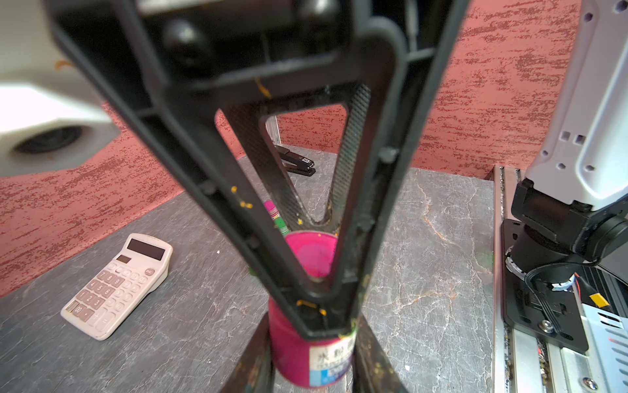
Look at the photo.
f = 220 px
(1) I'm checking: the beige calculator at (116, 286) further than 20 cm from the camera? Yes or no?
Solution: yes
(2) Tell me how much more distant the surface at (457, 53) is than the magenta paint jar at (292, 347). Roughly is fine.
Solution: 42 cm
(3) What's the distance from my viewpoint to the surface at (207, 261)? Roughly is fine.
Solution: 41 cm
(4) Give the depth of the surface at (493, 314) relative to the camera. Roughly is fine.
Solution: 29 cm
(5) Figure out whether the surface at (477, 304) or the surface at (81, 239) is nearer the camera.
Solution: the surface at (477, 304)
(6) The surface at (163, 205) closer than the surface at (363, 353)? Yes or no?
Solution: no
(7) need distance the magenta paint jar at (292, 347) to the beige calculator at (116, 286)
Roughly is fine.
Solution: 44 cm
